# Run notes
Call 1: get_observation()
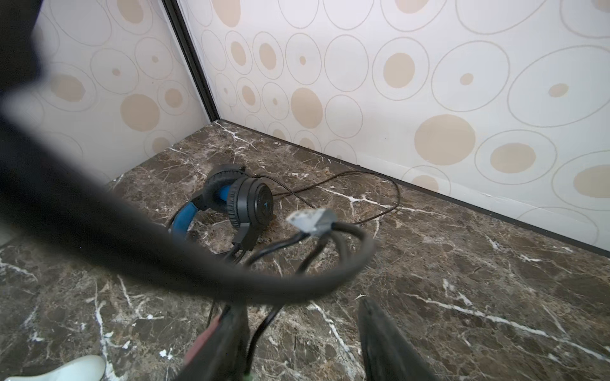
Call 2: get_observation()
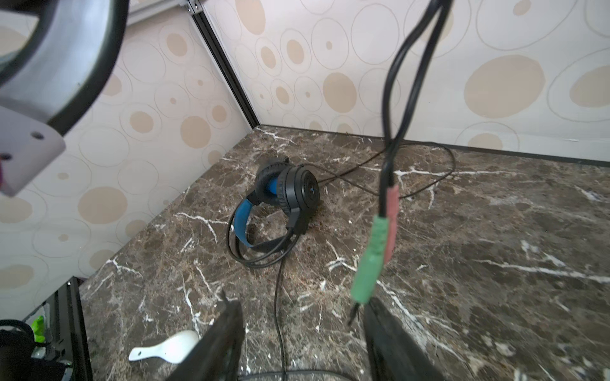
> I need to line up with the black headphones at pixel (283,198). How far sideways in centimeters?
3.4 centimetres left
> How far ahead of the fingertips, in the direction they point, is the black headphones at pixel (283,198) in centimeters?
28.8 centimetres
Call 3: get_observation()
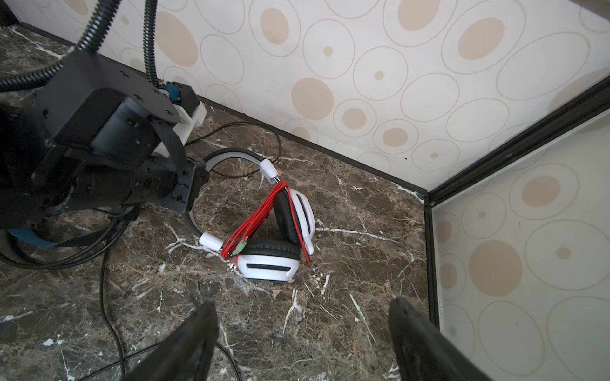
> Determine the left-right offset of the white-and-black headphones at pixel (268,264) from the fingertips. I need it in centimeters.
4.6 centimetres left
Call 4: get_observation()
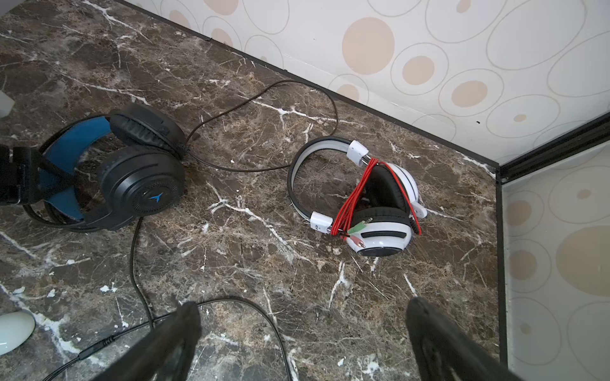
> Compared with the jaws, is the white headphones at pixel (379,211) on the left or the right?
right
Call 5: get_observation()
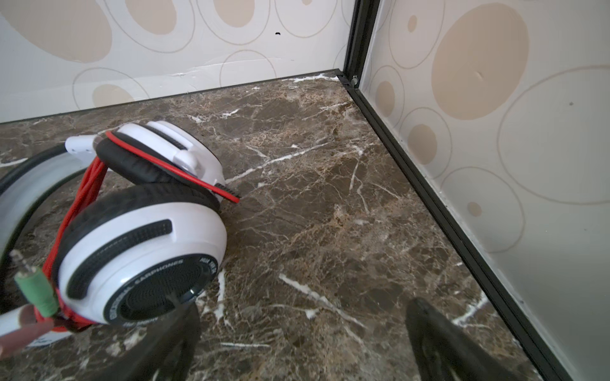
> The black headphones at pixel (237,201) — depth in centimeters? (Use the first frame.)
37.4 centimetres
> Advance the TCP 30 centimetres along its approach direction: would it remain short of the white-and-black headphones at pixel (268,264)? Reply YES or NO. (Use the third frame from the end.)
NO
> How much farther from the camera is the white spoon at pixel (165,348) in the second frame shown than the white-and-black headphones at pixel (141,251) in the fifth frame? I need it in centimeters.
22.6 centimetres
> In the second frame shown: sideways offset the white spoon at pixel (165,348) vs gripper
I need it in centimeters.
22.4 centimetres left
